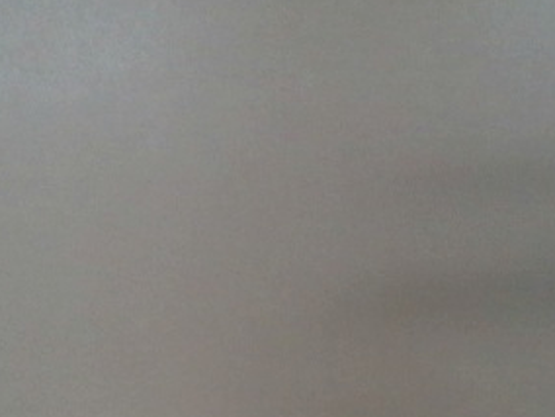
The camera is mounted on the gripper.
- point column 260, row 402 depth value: 0.63 meters.
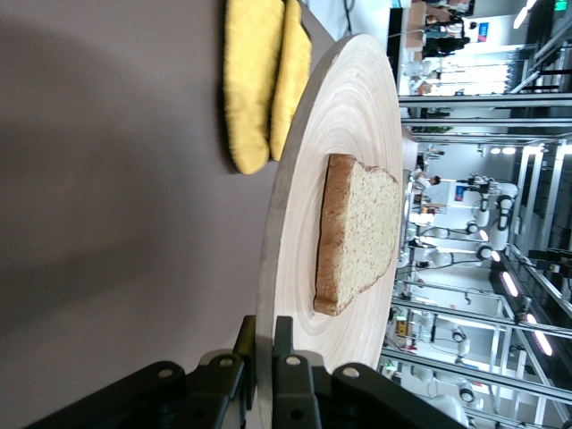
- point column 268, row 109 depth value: 0.47 meters.
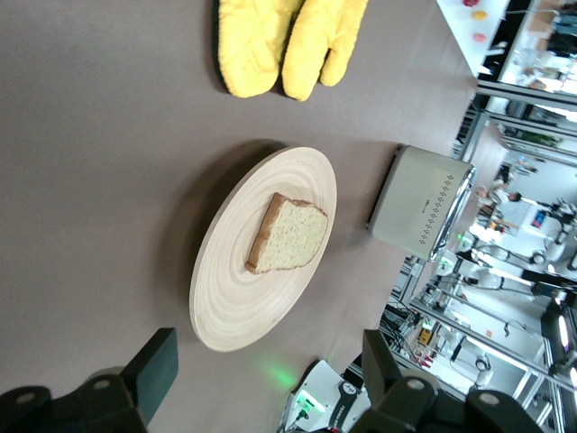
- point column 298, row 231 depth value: 0.52 meters.
